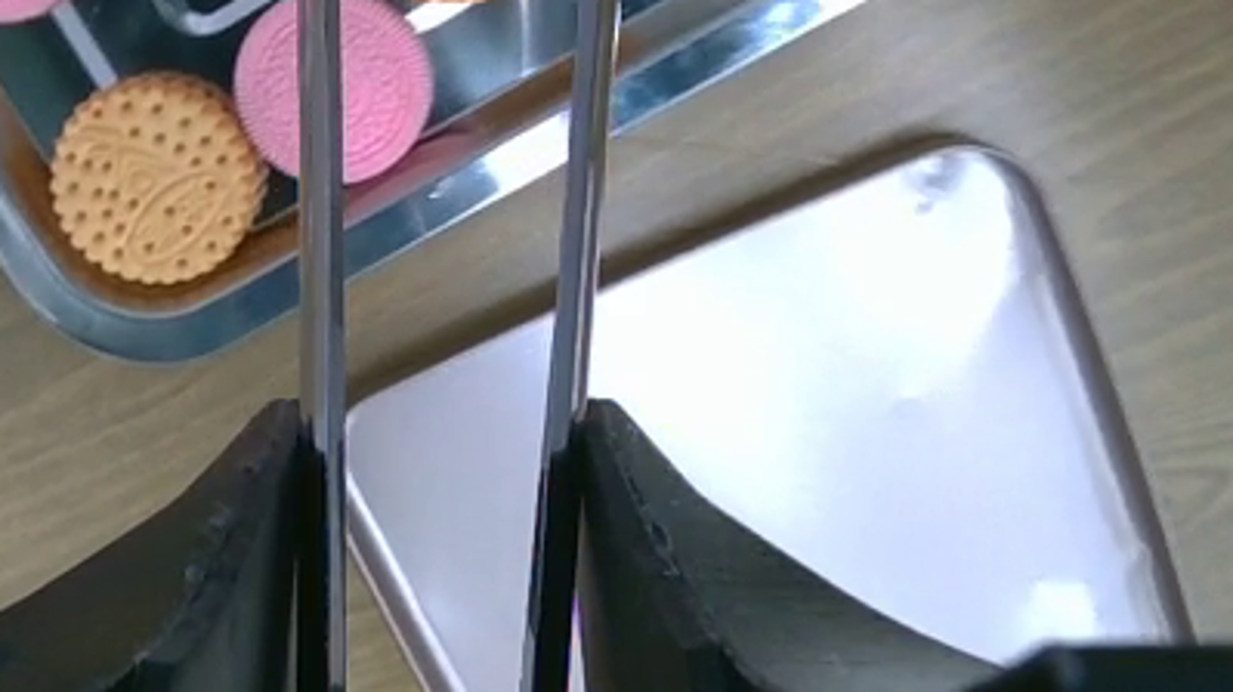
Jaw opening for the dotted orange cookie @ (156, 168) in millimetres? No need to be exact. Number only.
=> 48
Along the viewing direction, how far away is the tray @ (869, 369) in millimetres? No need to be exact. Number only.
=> 299
